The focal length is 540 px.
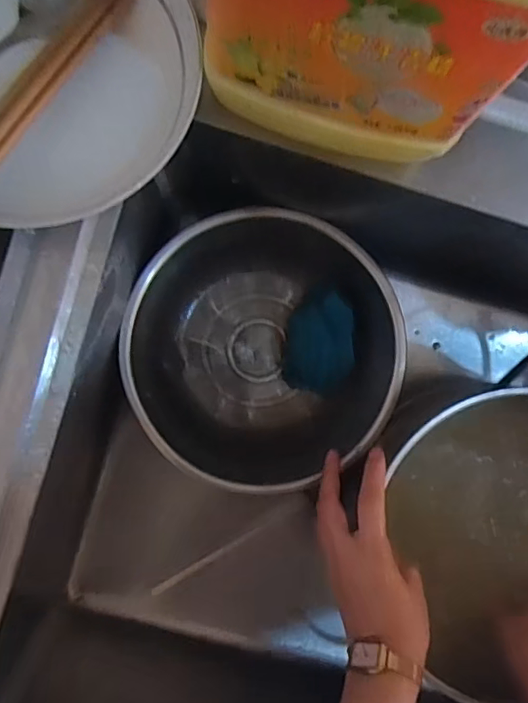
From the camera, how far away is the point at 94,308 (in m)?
0.337

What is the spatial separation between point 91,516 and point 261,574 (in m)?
0.179

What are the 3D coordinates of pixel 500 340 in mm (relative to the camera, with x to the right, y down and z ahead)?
(243, -11, 557)

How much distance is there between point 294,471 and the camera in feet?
1.773

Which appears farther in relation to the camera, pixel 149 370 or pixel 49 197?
pixel 149 370

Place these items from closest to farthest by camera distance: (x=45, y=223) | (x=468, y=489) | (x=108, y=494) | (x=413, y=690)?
(x=45, y=223) < (x=413, y=690) < (x=468, y=489) < (x=108, y=494)

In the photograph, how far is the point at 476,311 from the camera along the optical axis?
55.0 centimetres

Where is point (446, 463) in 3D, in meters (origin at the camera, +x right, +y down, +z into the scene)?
(0.153, 0.094, 0.456)

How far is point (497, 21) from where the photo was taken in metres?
0.203

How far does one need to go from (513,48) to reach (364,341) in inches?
12.47

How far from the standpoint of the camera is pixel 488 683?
0.493 metres

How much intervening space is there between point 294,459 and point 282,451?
14 mm

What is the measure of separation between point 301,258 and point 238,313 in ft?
0.268

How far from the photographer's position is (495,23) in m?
0.204

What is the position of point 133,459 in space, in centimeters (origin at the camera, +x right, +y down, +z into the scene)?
(-12.4, 10.3, 51.4)

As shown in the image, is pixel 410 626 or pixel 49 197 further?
pixel 410 626

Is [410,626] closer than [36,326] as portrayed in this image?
No

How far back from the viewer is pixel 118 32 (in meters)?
0.318

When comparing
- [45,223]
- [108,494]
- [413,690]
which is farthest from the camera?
[108,494]

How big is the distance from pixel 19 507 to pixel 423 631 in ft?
0.944

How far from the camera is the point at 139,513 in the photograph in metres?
0.520

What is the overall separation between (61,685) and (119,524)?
0.135 metres

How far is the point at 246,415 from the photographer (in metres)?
0.536
